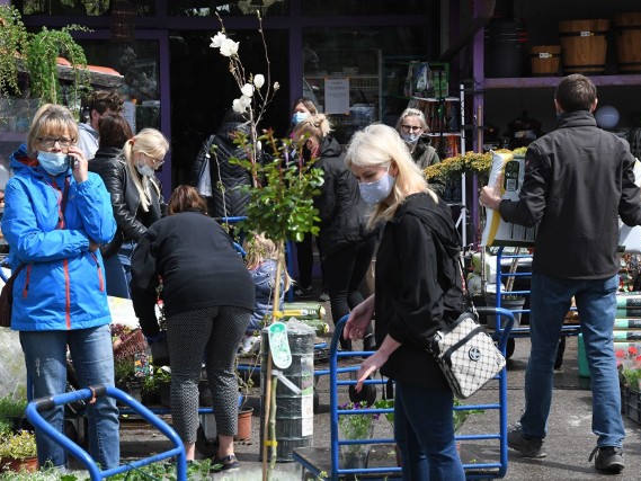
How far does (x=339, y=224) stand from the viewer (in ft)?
47.1

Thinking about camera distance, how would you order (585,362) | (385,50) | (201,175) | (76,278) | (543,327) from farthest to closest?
(385,50), (201,175), (585,362), (543,327), (76,278)

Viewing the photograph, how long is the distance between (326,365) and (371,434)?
5.39 meters

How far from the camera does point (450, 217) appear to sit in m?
8.13

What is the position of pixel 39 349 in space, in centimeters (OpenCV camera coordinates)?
(-130, 51, 949)

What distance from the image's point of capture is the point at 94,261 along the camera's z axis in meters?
9.71

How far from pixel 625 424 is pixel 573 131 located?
2.60 meters

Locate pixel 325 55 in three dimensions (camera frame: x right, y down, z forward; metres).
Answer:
(0.05, -2.06, 22.81)

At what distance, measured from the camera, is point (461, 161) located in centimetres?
1572

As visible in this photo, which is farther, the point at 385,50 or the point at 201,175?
the point at 385,50

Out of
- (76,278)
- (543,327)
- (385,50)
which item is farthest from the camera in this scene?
(385,50)

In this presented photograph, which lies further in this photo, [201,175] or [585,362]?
[201,175]

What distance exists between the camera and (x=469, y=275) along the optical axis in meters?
17.0

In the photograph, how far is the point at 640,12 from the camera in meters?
21.5

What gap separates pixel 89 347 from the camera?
31.5ft

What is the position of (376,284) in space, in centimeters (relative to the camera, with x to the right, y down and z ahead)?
(23, 18, 818)

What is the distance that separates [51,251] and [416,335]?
2.17 m

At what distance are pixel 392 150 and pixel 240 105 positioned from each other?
4.55 ft

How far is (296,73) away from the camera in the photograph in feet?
74.3

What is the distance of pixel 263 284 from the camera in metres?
13.3

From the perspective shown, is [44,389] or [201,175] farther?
[201,175]

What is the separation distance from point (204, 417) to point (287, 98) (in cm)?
1174

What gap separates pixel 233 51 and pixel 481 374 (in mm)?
2156
